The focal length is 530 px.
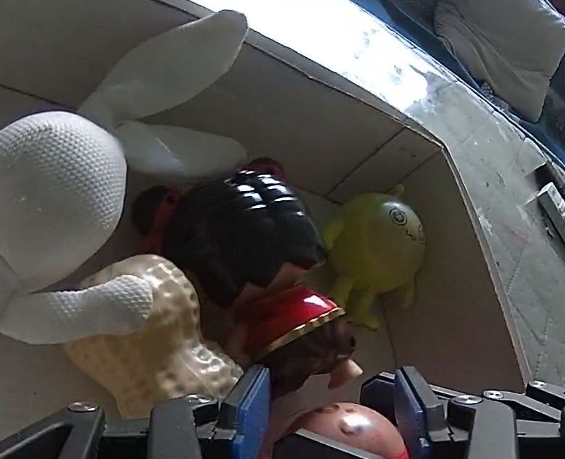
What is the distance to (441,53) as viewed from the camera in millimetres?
1602

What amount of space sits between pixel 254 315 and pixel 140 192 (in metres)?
0.07

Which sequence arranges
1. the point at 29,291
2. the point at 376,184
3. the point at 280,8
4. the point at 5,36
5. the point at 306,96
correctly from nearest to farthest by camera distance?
the point at 29,291 → the point at 5,36 → the point at 306,96 → the point at 376,184 → the point at 280,8

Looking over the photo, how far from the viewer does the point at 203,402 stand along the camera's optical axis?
0.11m

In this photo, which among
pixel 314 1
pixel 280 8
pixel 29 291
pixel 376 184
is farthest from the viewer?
pixel 314 1

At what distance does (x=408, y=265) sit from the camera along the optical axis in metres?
0.24

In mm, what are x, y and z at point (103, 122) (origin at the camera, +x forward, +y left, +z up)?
(166, 60, 36)

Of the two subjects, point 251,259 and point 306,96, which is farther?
point 306,96

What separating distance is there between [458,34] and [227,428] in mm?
1884

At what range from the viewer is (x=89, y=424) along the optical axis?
88 millimetres

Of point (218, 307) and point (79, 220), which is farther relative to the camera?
point (218, 307)

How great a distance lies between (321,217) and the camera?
0.28m

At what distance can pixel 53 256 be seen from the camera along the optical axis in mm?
131

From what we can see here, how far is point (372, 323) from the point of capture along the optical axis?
243 mm

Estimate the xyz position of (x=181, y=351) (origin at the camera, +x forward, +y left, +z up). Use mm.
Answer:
(150, 30, -35)

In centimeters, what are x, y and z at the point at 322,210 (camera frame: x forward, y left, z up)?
(28.7, -2.2, 1.0)

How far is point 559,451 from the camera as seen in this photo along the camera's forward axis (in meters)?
0.08

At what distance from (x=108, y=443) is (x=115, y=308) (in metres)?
0.04

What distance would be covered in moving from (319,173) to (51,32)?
0.504 ft

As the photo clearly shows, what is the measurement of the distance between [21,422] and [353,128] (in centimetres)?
19.5

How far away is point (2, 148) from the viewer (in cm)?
12.7

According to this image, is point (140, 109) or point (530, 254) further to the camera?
point (530, 254)

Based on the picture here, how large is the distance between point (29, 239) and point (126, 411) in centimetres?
5.6
